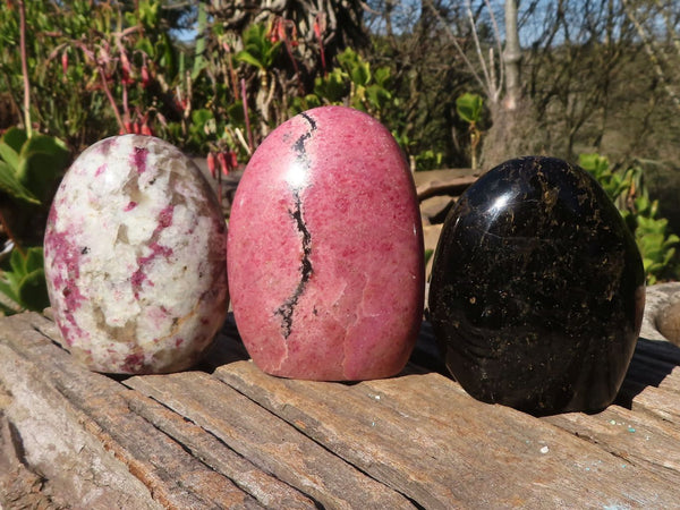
**Between the black polished stone @ (537, 289) and the polished stone free form @ (328, 249), how far is it? Answer in cm. No need to be exact.**
Approx. 10 centimetres.

**What's the depth to the polished stone free form @ (328, 249)? Answer in cm. No need to be exact.**
Approx. 45 centimetres.

**Estimate the distance between the camera and point (195, 256). Answer in cm. No need to be exact.**
Approx. 47 centimetres.

